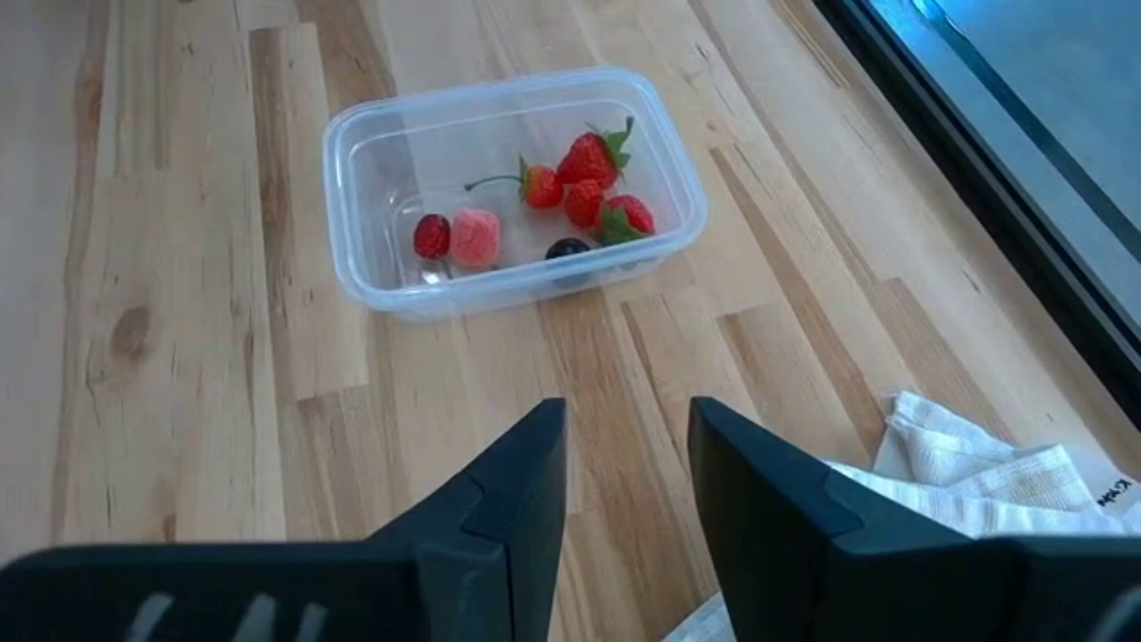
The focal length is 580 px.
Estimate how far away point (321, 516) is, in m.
0.25
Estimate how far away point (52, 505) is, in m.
0.24
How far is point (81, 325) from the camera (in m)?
0.28
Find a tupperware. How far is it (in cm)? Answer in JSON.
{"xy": [533, 284], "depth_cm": 26.7}
